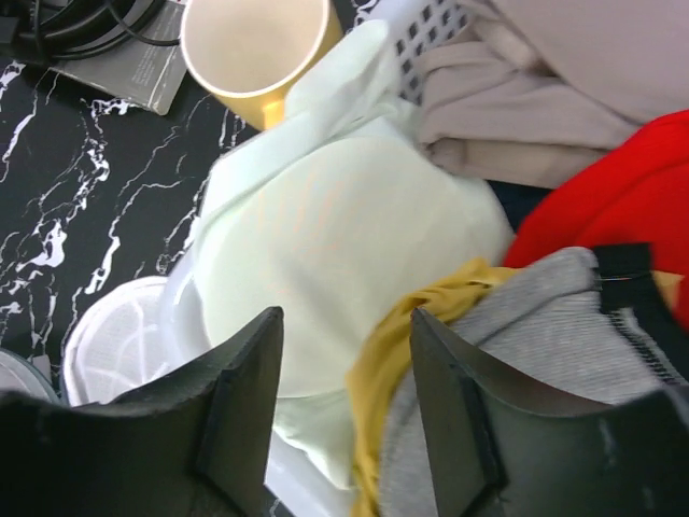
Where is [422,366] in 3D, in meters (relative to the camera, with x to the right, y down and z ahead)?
(0.021, 0.030, 0.122)

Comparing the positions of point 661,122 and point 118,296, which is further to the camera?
point 118,296

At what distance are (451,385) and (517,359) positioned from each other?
0.282 ft

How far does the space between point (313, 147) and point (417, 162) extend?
0.05 m

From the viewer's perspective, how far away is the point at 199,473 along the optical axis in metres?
0.07

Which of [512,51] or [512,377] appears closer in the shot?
[512,377]

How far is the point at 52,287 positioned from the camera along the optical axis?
34.4 cm

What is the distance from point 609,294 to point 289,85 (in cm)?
16.6

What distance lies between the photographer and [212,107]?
32.6 cm

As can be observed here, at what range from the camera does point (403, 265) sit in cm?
19.7

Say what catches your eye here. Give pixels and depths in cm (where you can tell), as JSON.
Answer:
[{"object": "yellow cloth", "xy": [404, 335]}, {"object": "pale soft bra", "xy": [345, 238], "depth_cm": 19.4}, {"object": "red cloth", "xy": [635, 206], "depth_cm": 15.4}]

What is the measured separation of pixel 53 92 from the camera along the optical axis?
1.181 feet

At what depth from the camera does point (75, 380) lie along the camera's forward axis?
31.7cm

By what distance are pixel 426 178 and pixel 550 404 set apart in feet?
0.47

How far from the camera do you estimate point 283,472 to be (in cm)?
18.4

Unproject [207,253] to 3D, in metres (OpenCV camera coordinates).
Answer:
(-0.062, -0.004, 0.184)

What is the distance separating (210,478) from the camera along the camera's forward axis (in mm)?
72

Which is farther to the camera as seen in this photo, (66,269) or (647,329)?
(66,269)
